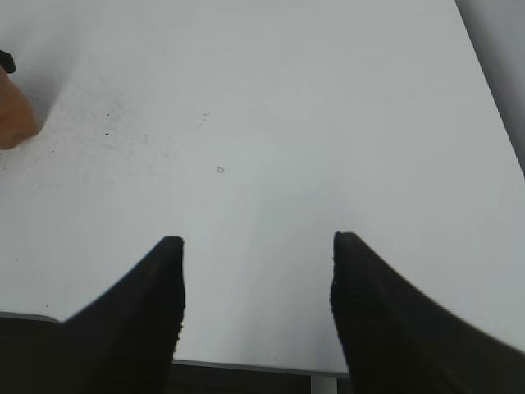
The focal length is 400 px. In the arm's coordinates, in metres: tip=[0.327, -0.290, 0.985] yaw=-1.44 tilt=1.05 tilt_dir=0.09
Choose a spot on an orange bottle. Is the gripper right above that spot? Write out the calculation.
Orange bottle: pixel (12, 116)
Spot straight below the gripper: (238, 392)
Error right in the image ~ -0.231 m
Error up in the image ~ 0.247 m
Image right, in the arm's axes = (cos(yaw), sin(yaw)) = (cos(-1.44), sin(-1.44)) = (0.130, -0.991)
Image up, in the arm's axes = (-sin(yaw), cos(yaw)) = (0.991, 0.130)
Move = error right * image right + error up * image up = -0.231 * (0.130, -0.991) + 0.247 * (0.991, 0.130) = (0.215, 0.261) m
New position = tip + move = (0.327, -0.290) + (0.215, 0.261) = (0.542, -0.029) m
Distance to move = sqrt(0.215**2 + 0.261**2) = 0.338 m
Lined up (within 0.02 m)? 0.338 >= 0.02, so no
